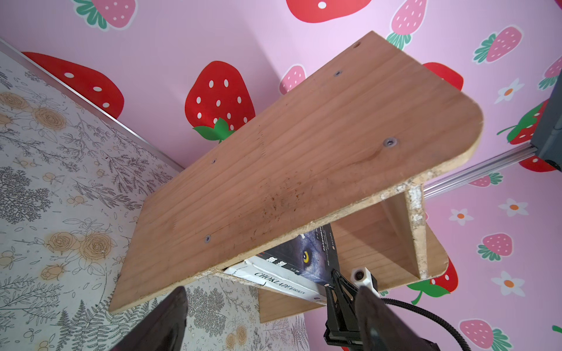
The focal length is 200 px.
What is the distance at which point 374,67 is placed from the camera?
0.705 feet

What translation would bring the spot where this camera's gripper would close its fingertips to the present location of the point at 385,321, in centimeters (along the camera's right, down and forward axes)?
(4.1, -0.5, -2.4)

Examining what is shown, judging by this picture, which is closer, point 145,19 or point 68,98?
point 145,19

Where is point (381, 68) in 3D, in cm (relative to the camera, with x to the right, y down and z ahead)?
(11.5, -11.4, 20.7)

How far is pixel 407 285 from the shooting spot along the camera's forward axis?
2.268 feet

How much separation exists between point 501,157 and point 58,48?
4.121 feet

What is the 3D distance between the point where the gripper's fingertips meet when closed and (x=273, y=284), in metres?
0.209

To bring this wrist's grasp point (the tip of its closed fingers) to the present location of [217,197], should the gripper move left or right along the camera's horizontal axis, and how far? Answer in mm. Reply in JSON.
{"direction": "left", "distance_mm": 75}

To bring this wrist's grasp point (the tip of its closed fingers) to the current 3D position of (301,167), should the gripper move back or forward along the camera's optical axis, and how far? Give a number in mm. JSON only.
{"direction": "forward", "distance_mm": 114}

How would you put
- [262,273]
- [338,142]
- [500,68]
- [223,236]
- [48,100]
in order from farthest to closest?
[500,68]
[48,100]
[262,273]
[223,236]
[338,142]

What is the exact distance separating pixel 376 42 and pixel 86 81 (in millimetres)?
529

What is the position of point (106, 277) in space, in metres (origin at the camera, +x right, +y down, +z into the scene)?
(-0.263, 0.137, 0.311)

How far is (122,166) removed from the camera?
0.409 m

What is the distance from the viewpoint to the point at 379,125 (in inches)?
6.95

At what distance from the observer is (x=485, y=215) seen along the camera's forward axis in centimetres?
66.5

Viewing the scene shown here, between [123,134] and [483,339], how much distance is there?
106.1 centimetres

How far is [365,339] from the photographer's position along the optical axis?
0.084m

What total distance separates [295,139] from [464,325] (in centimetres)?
77.1

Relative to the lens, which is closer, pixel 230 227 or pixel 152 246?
pixel 230 227

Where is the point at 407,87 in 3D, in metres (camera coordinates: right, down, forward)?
(0.123, -0.084, 0.180)

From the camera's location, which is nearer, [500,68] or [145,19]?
[145,19]

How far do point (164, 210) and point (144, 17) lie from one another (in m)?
0.318

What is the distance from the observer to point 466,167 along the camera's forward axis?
72.8cm

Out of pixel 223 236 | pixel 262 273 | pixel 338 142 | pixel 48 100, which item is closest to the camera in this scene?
pixel 338 142

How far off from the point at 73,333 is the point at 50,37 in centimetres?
45.1

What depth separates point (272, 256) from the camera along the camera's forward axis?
0.246 meters

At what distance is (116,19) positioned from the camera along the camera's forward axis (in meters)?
0.341
